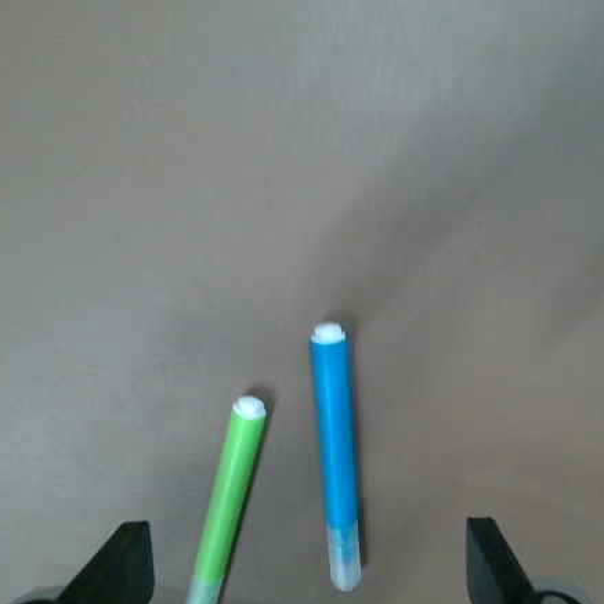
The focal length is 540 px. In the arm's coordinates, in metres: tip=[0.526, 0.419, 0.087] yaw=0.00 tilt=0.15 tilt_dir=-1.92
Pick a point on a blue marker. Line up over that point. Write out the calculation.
Blue marker: at (328, 339)
Spot straight below the gripper: (326, 427)
Gap right in the image: about 0.002 m
Gap up in the image: about 0.040 m
Image right, in the arm's axes = (cos(yaw), sin(yaw)) = (cos(0.00), sin(0.00)) = (1.000, 0.000)
Image up, in the arm's axes = (-sin(yaw), cos(yaw)) = (0.000, 1.000)
Move = gap right * image right + gap up * image up = 0.002 * (1.000, 0.000) + 0.040 * (0.000, 1.000) = (0.002, 0.040) m
New position = tip + move = (0.526, 0.419) + (0.002, 0.040) = (0.528, 0.459) m
Distance to move = sqrt(0.002^2 + 0.040^2) = 0.040 m
Already lined up (within 0.02 m)? 0.040 >= 0.02, so no
